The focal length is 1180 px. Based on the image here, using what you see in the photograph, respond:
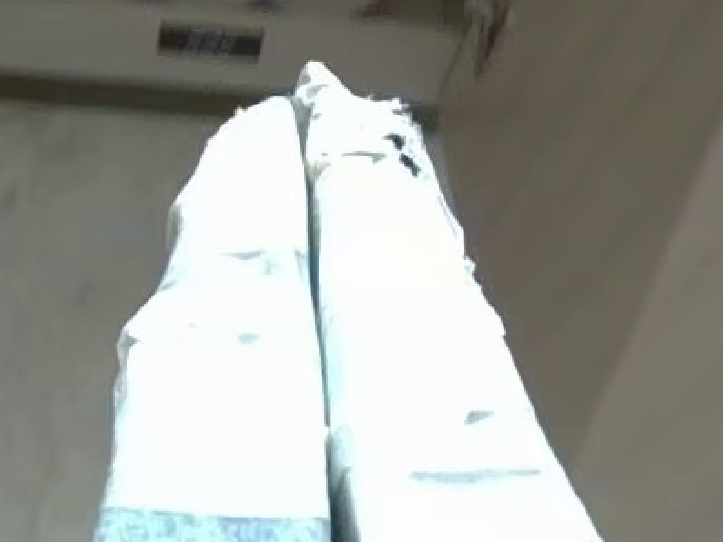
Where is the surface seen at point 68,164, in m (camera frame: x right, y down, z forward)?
(-0.208, -0.076, 0.810)

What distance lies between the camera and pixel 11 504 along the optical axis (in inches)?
27.26

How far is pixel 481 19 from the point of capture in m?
0.73

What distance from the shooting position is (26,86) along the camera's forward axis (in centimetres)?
82.2

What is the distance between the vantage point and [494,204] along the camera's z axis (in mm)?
718

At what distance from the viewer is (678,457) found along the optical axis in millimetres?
530

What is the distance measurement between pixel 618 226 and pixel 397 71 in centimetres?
27.8

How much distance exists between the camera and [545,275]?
2.134 ft

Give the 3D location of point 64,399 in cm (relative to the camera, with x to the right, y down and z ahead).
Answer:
(-18.8, 8.1, 73.0)

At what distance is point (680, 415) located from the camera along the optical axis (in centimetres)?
52.7

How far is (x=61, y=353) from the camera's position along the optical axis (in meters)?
0.74

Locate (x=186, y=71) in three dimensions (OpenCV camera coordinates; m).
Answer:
(-0.120, -0.137, 0.792)

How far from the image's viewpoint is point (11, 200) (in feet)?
2.58
